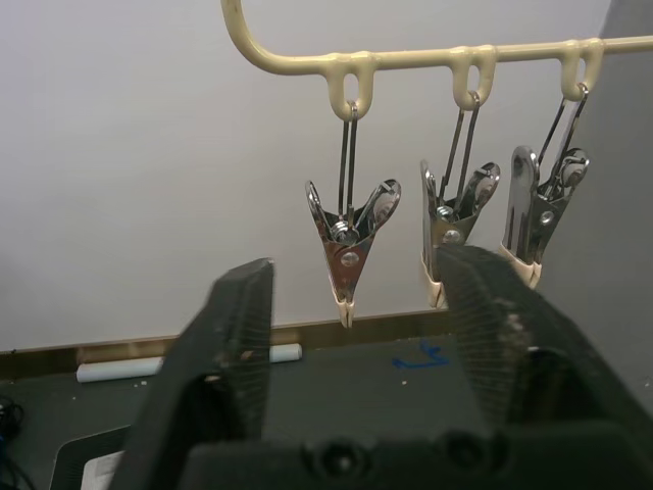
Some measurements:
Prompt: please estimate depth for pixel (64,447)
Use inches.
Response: The depth is 33.1 in.

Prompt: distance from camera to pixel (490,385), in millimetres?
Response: It's 75 mm away.

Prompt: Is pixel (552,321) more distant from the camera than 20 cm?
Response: no

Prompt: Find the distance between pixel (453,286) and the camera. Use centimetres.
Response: That's 9.2 cm.

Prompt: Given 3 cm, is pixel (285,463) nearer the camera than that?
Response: no

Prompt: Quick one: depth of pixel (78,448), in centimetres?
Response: About 84.0 cm.

